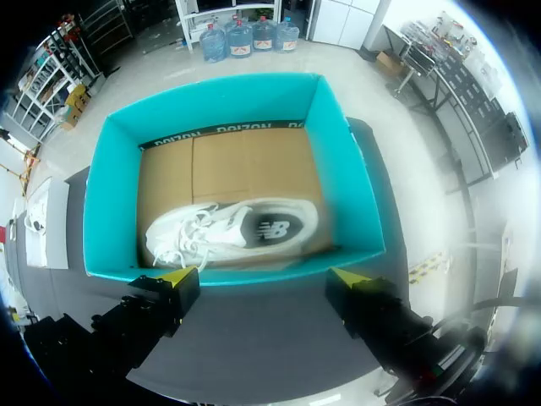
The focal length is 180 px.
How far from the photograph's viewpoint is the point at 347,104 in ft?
4.542

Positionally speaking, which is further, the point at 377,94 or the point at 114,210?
the point at 377,94

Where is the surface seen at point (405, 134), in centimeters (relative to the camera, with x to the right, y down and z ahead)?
(148.4, -75.2, 134.1)

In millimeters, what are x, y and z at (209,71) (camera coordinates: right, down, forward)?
(-603, -1444, 1463)

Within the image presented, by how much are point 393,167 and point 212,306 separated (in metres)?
1.627

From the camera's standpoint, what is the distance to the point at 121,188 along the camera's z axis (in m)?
0.265

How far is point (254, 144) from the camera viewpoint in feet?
1.167

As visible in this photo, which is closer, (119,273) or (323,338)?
(119,273)

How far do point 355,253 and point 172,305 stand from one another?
0.213m

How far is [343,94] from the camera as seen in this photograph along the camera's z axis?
1419 millimetres

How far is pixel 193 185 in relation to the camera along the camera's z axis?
1.094 ft

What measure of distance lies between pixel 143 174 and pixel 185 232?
18.6cm

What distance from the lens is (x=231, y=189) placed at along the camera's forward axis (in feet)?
1.094

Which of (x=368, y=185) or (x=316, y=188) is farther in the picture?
(x=316, y=188)

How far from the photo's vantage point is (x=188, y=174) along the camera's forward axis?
337 mm

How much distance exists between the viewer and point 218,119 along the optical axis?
0.317 meters

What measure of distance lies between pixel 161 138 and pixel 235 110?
0.591 ft

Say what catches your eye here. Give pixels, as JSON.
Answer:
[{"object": "teal box", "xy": [235, 277]}]
